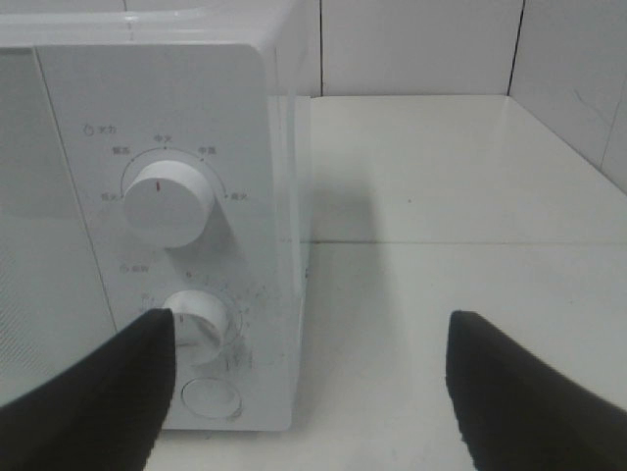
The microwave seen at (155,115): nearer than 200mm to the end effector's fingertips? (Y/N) Y.
